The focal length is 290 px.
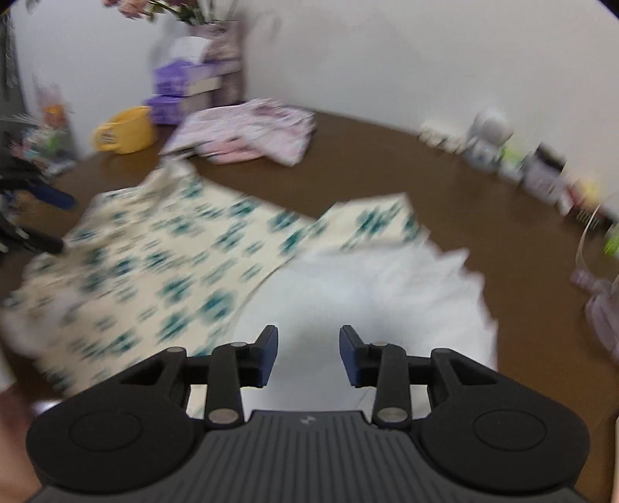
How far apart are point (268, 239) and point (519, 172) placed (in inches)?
18.96

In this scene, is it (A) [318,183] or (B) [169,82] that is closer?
(A) [318,183]

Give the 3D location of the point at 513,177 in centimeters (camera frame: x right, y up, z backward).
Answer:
(37.6, 15.5, -41.9)

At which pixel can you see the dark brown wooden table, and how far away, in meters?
(386, 163), 0.403 meters

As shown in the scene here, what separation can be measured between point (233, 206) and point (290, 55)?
512mm

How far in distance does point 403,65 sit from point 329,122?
0.237 metres

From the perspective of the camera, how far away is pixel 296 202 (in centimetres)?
33.8

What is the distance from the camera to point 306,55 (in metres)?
0.564

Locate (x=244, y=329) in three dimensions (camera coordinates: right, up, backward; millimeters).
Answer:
(-54, -56, -232)

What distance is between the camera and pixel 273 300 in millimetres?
251

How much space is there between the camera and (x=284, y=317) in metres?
0.242

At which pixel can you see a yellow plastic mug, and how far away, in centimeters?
(127, 132), 41.7 centimeters

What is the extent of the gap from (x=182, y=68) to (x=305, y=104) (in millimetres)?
326

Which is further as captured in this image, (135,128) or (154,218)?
(135,128)

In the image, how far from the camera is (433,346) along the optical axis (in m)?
0.220

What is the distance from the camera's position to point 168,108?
0.489 metres

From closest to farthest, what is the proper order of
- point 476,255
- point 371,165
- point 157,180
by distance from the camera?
point 476,255, point 157,180, point 371,165

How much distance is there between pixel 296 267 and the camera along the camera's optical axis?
273 millimetres

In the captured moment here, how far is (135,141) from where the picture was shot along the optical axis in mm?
427
